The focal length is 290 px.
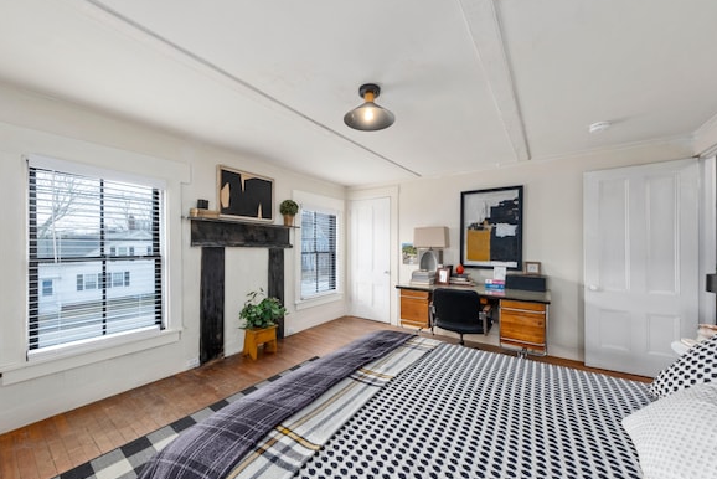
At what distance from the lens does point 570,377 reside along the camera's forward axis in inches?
64.0

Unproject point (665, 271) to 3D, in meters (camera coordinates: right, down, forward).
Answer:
(3.06, 0.32, 2.92)

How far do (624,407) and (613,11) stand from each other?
1.83m

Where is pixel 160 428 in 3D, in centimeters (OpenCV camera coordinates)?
(-142, 136, 199)

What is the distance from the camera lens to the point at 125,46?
62.8 inches

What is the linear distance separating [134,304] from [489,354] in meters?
3.05

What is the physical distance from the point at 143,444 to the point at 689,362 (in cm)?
304

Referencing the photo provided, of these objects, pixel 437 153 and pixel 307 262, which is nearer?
pixel 437 153

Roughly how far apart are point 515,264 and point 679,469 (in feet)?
10.4

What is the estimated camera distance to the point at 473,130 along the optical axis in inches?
109

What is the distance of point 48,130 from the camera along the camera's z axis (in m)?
2.13

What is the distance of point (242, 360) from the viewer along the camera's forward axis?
3.18m

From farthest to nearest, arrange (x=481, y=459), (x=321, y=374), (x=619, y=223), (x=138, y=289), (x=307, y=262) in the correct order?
(x=307, y=262) > (x=619, y=223) > (x=138, y=289) > (x=321, y=374) > (x=481, y=459)

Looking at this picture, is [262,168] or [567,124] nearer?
[567,124]

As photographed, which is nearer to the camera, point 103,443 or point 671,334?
point 103,443

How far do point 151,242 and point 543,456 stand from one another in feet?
10.7

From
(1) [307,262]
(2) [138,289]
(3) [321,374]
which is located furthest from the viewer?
(1) [307,262]

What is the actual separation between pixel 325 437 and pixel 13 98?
3.03 m

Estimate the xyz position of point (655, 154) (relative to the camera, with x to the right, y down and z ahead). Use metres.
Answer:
(3.08, -0.88, 3.06)

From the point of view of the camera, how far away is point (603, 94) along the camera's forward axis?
2.14 metres

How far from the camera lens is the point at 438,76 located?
1901 mm

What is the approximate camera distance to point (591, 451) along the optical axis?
3.35ft

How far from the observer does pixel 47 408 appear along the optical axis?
2.07m
